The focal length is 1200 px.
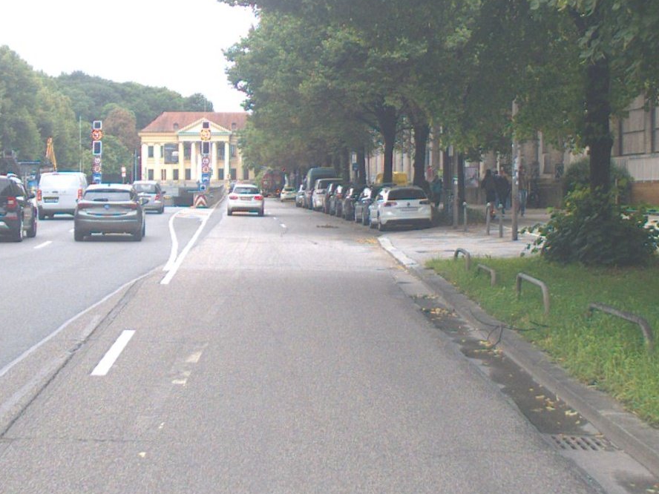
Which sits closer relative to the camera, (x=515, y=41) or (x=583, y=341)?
(x=583, y=341)

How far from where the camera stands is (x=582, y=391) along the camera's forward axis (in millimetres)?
8785

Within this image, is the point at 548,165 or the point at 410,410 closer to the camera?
the point at 410,410

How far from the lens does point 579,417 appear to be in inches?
330

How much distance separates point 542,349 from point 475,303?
14.4 feet

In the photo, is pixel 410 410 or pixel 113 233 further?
pixel 113 233

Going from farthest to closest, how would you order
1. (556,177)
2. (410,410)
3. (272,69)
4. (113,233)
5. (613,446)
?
(556,177), (272,69), (113,233), (410,410), (613,446)

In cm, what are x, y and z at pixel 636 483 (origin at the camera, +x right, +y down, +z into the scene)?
(165, 122, 662)

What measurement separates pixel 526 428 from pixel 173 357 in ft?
12.5

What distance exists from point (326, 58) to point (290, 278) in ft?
62.6

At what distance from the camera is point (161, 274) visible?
20431 millimetres

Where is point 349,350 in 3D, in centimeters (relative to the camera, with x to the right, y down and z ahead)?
(19, 95, 1161)

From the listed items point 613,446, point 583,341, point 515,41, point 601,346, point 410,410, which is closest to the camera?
point 613,446

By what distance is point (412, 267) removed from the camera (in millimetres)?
22307

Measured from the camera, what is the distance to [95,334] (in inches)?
480

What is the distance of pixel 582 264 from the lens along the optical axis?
1888 cm

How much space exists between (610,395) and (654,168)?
47.1m

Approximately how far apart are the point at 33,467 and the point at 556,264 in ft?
44.9

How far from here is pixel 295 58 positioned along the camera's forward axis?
3907 cm

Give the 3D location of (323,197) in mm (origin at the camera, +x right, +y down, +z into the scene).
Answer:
(-329, -2837, 71839)

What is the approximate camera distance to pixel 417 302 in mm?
16321

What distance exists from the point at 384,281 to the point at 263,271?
121 inches

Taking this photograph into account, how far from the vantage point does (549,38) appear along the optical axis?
60.3ft
